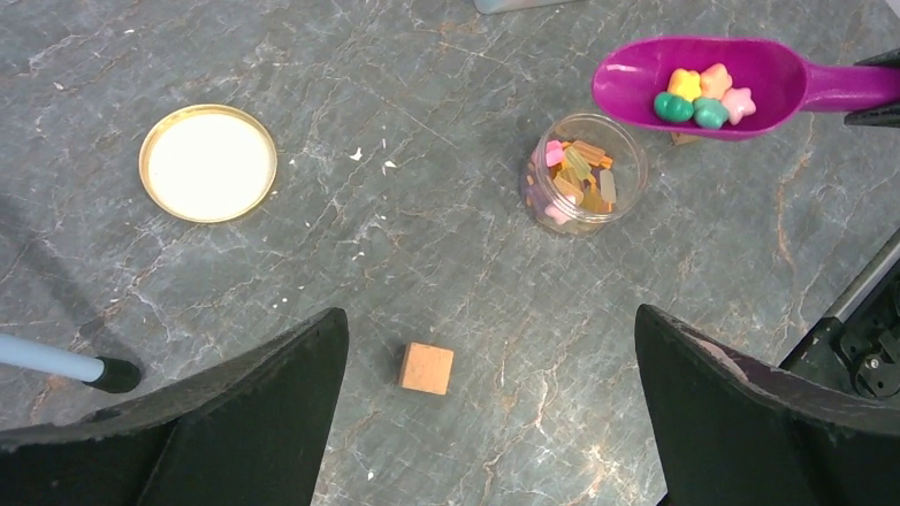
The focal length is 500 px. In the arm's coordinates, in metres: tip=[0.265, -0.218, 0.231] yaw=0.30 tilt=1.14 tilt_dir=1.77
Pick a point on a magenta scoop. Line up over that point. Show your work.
Magenta scoop: pixel (794, 85)
Where the gripper would land: (428, 352)
Offset right in the picture: about 0.197 m
Offset up in the picture: about 0.147 m
Picture right, in the arm's axes = (cos(yaw), sin(yaw)) = (cos(0.30), sin(0.30)) = (0.955, 0.296)
Picture up, in the arm's axes = (-sin(yaw), cos(yaw)) = (-0.296, 0.955)
Move = offset right * picture right + offset up * picture up = 0.197 * (0.955, 0.296) + 0.147 * (-0.296, 0.955) = (0.145, 0.199) m
Goal = tip + move = (0.265, -0.218) + (0.145, 0.199) = (0.410, -0.019) m
Length of the move = sqrt(0.145^2 + 0.199^2) = 0.246 m
Lined up before moving (within 0.02 m)? 0.246 >= 0.02, so no
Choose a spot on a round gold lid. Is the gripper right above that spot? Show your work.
Round gold lid: pixel (208, 158)
Where the gripper would land: (428, 352)
Offset right in the picture: about -0.155 m
Offset up in the picture: about 0.133 m
Picture right, in the arm's axes = (cos(yaw), sin(yaw)) = (cos(0.30), sin(0.30)) = (0.955, 0.296)
Picture up, in the arm's axes = (-sin(yaw), cos(yaw)) = (-0.296, 0.955)
Move = offset right * picture right + offset up * picture up = -0.155 * (0.955, 0.296) + 0.133 * (-0.296, 0.955) = (-0.187, 0.081) m
Goal = tip + move = (0.265, -0.218) + (-0.187, 0.081) = (0.078, -0.137) m
Length of the move = sqrt((-0.187)^2 + 0.081^2) = 0.204 m
Lined up (within 0.02 m)? 0.204 >= 0.02, so no
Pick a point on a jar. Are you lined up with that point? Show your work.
Jar: pixel (561, 212)
Where the gripper would land: (428, 352)
Offset right in the picture: about 0.094 m
Offset up in the picture: about 0.102 m
Picture right, in the arm's axes = (cos(yaw), sin(yaw)) = (cos(0.30), sin(0.30)) = (0.955, 0.296)
Picture up, in the arm's axes = (-sin(yaw), cos(yaw)) = (-0.296, 0.955)
Move = offset right * picture right + offset up * picture up = 0.094 * (0.955, 0.296) + 0.102 * (-0.296, 0.955) = (0.060, 0.125) m
Goal = tip + move = (0.265, -0.218) + (0.060, 0.125) = (0.325, -0.093) m
Length of the move = sqrt(0.060^2 + 0.125^2) = 0.139 m
Lined up (within 0.02 m)? 0.139 >= 0.02, so no
